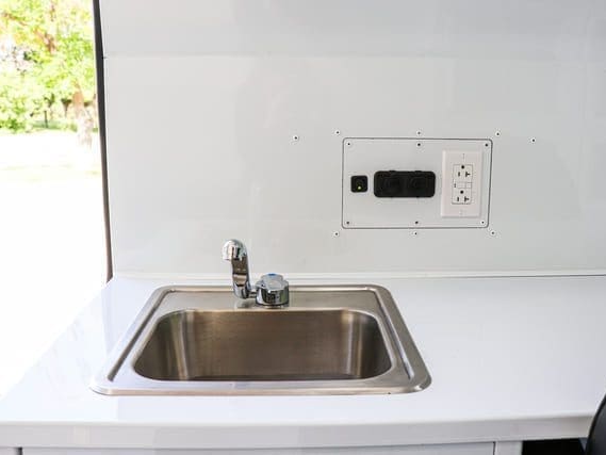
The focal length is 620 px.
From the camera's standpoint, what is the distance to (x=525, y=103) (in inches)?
52.4

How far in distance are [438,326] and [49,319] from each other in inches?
124

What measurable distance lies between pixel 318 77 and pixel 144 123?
38cm

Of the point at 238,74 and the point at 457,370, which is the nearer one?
the point at 457,370

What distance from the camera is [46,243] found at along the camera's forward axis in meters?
5.66

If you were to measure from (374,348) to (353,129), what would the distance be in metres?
0.47

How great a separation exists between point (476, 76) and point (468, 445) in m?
0.81

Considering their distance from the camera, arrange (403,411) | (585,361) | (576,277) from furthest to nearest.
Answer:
(576,277) → (585,361) → (403,411)

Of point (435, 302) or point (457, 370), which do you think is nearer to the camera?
point (457, 370)

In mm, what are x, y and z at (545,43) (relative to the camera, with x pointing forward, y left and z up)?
(1312, -511, 388)

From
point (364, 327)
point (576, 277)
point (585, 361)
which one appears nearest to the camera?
point (585, 361)

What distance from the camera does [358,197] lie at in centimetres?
134

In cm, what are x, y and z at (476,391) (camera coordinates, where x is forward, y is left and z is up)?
(83, -23, -22)

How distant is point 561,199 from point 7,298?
12.1ft

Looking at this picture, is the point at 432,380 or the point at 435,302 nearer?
the point at 432,380

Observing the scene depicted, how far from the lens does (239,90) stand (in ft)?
4.23

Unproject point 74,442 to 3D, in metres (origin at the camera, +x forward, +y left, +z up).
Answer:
(0.74, 0.28, -0.26)

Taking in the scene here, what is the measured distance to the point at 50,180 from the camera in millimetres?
8769

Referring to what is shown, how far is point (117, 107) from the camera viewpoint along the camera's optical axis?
1284mm

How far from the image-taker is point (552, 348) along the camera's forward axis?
98cm

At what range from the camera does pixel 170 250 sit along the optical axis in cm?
134

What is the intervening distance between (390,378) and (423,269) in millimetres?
553

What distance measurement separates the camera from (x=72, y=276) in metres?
4.63
